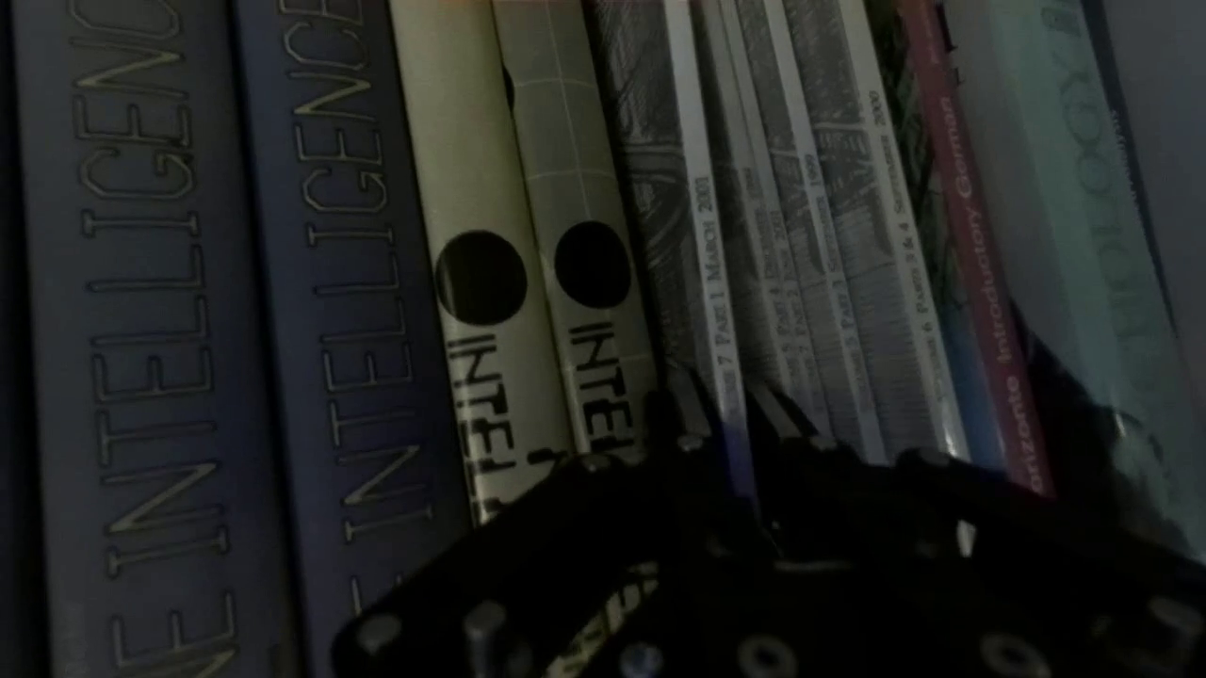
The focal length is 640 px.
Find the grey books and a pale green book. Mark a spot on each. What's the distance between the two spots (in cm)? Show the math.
Grey books: pixel (339, 235), depth: about 14.3 cm
Pale green book: pixel (1097, 188), depth: about 15.5 cm
Gap in the image plane: about 17.8 cm
Depth gap = 15.5 - 14.3 = 1.2 cm
Distance = sqrt(gap in the image plane^2 + depth gap^2) = sqrt(17.8^2 + 1.2^2) = 17.8 cm
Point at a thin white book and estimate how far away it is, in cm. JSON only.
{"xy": [707, 216], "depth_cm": 14.1}
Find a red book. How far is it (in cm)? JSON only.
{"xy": [969, 227], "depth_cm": 14.6}
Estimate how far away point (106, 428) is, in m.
0.119
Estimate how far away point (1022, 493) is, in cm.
10.8
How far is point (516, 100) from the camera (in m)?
0.168
